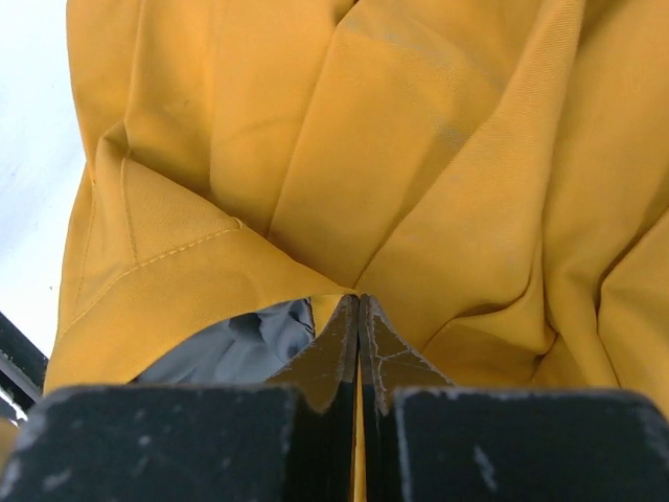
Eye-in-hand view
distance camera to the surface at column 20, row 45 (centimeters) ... 27.1
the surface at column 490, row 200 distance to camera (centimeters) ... 17.6
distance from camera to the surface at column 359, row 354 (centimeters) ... 10.1
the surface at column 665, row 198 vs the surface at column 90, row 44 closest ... surface at column 665, row 198
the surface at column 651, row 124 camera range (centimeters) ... 17.7
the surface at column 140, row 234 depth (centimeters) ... 19.5
